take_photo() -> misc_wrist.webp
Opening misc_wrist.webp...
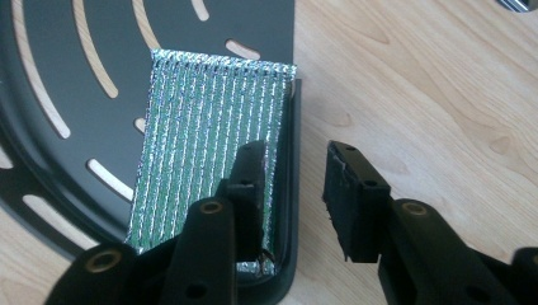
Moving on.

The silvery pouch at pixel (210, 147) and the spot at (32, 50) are 14.2 cm apart.
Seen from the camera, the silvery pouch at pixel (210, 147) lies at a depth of 16.2 cm.
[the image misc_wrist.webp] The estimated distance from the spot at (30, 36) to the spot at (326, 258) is 24.8 cm.
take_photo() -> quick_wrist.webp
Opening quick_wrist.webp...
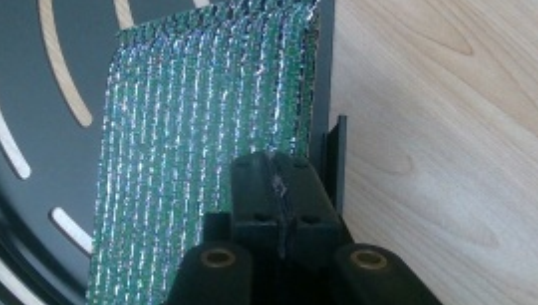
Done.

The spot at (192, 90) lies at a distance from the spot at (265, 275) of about 8.9 cm.
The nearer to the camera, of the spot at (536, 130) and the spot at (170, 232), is the spot at (170, 232).
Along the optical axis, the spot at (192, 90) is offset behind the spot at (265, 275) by 7.2 cm.
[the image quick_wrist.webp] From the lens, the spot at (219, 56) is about 14.4 cm away.
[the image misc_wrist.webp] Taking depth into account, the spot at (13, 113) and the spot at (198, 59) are 12.9 cm apart.
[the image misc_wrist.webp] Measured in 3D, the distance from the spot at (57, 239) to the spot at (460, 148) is 24.9 cm.
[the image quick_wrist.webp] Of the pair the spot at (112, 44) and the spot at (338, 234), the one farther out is the spot at (112, 44).
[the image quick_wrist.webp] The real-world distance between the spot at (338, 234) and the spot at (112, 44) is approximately 17.8 cm.
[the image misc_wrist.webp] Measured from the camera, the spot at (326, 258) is 17.9 cm away.
